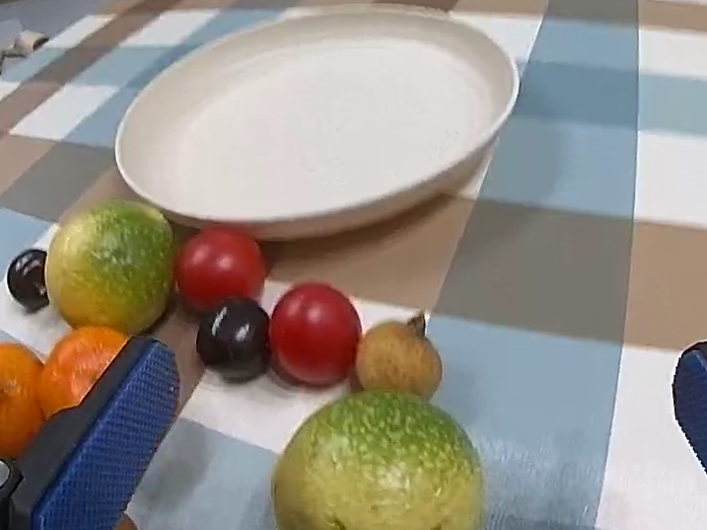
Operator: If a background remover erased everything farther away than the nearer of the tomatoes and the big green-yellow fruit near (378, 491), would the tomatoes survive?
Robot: no
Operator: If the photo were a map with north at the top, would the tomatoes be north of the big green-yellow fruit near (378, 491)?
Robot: yes
